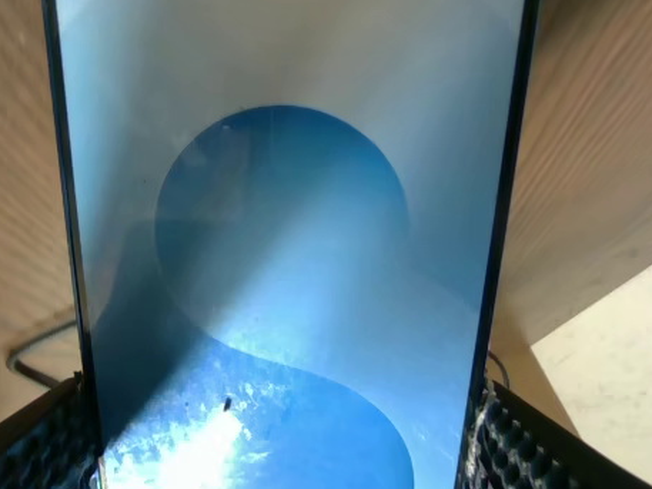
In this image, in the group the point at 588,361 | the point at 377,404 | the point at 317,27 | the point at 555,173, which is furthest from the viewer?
the point at 588,361

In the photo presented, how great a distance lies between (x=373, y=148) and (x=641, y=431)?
837mm

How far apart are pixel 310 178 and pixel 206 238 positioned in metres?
0.020

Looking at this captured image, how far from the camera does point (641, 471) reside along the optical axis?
2.474 feet

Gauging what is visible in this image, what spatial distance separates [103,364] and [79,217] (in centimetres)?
2.8

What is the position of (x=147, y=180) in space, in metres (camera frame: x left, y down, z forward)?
(0.030, -0.011, 0.075)

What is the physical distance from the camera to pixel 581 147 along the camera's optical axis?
232 millimetres

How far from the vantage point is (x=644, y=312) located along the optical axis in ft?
2.038

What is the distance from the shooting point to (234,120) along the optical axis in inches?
2.83

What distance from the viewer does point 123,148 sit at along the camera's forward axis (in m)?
0.073

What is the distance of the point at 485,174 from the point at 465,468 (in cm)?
5.7

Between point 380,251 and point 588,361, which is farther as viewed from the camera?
point 588,361

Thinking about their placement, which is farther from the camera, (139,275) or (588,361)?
(588,361)

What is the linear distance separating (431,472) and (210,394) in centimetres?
4.6

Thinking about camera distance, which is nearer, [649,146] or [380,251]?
[380,251]

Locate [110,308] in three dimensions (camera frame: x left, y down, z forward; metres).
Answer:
(0.039, 0.012, 0.080)

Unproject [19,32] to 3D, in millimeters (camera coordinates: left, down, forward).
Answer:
(66, -46, 93)

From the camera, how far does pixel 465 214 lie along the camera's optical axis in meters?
0.079

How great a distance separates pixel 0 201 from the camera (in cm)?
13.5

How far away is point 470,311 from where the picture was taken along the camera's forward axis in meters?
0.085

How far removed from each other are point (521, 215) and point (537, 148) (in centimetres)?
7.9

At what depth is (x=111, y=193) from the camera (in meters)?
0.075

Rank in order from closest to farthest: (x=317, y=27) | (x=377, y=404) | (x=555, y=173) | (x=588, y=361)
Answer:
(x=317, y=27), (x=377, y=404), (x=555, y=173), (x=588, y=361)
